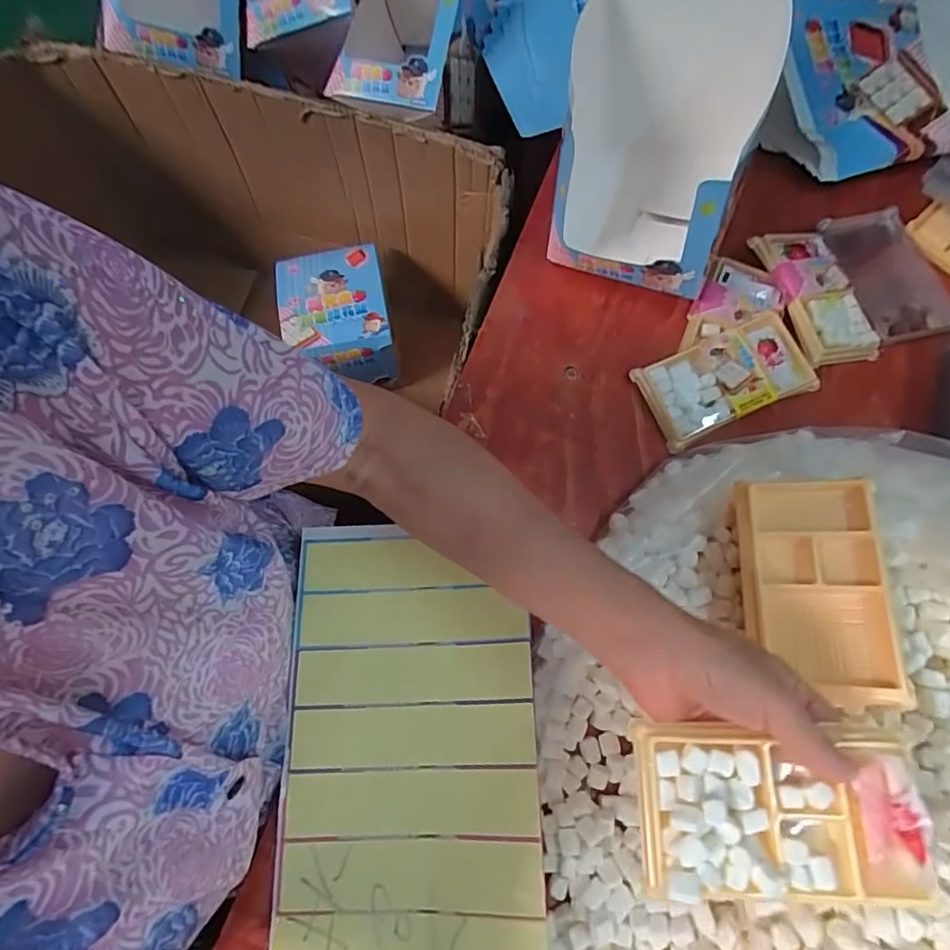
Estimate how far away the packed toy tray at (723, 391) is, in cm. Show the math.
Opposite edges: (651, 413), (799, 346)
True size ≈ 13.7 cm
Size in pixels = √((799 - 651)² + (413 - 346)²) = 162 px
Focal length ≈ 550 px
Distance from the camera = focal length × true size / size in pixels = 550 × 13.7 / 162 = 46.5 cm
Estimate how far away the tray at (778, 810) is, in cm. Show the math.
Opposite edges: (641, 818), (932, 822)
True size ≈ 14.1 cm
Size in pixels = √((932 - 641)² + (822 - 818)²) = 291 px
Distance from the camera = focal length × true size / size in pixels = 550 × 14.1 / 291 = 26.6 cm
